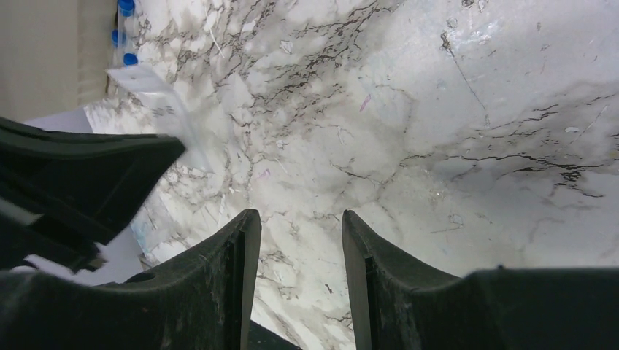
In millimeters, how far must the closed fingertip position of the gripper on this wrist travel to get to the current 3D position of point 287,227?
121

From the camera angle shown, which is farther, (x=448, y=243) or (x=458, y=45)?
(x=448, y=243)

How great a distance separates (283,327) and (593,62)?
0.331 meters

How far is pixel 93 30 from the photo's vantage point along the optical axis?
0.347 meters

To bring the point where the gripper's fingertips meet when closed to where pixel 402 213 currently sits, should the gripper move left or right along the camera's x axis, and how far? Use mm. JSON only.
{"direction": "right", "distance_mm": 57}

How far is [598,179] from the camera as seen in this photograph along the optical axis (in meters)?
0.114

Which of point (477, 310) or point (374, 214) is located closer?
point (477, 310)

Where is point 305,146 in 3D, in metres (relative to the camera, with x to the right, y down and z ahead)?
(-0.004, -0.021, 0.216)

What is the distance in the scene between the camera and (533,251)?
138 mm

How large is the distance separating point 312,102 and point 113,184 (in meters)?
0.137

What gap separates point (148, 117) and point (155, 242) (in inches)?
11.25

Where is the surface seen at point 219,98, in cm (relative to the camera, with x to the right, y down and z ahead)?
(-7.8, -6.7, 26.9)

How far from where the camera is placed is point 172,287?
0.061 m

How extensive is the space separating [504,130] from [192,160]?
30.5cm

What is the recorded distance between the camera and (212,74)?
26.5 cm

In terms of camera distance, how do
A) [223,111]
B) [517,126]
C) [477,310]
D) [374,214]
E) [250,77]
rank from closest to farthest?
1. [477,310]
2. [517,126]
3. [374,214]
4. [250,77]
5. [223,111]

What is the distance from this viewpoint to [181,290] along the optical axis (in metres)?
0.062

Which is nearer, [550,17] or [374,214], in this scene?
[550,17]

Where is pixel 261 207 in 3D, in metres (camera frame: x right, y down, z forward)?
(-0.044, 0.027, 0.282)

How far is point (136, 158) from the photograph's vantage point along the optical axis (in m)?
0.212

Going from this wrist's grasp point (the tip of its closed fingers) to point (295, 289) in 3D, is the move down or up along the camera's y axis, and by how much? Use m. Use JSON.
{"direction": "down", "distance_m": 0.084}

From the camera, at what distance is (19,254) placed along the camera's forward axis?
16.7 cm

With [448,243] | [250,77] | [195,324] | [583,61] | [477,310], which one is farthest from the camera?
[250,77]

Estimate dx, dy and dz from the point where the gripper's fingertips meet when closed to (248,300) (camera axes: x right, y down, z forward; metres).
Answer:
(-0.019, 0.029, -0.025)

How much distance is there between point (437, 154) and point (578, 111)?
55 millimetres

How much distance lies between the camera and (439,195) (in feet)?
0.526

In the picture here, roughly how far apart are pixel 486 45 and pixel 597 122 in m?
0.047
